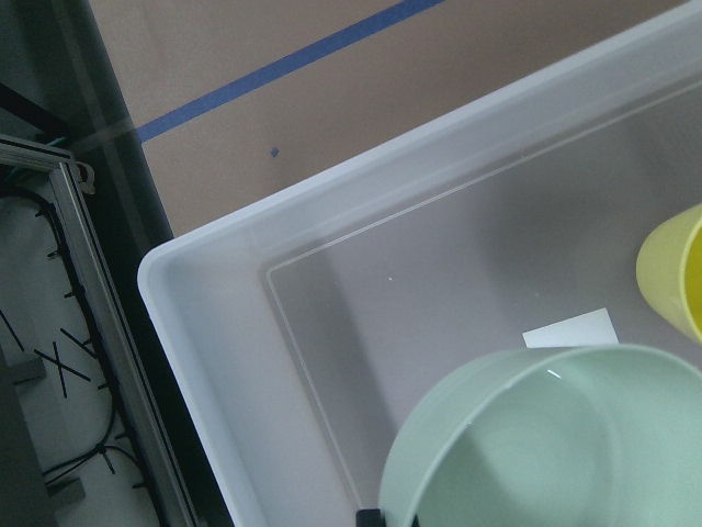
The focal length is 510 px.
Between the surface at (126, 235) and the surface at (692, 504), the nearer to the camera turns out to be the surface at (692, 504).
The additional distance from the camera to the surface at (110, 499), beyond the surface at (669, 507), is 0.946 m.
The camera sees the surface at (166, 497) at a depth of 1.108 m.
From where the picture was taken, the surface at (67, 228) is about 1.126 m away.
